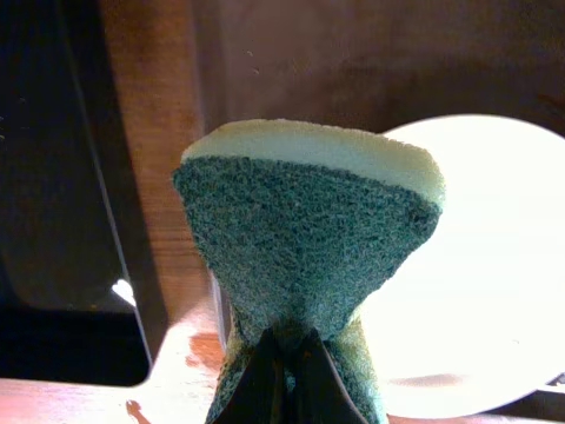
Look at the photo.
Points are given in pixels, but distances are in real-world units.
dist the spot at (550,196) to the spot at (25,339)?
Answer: roughly 388 millimetres
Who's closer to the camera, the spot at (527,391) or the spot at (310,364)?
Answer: the spot at (310,364)
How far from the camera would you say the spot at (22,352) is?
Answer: roughly 305 millimetres
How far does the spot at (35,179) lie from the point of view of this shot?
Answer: roughly 266 millimetres
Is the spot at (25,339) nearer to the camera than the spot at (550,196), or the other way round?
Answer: the spot at (550,196)
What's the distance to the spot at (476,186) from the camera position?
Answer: roughly 206 millimetres
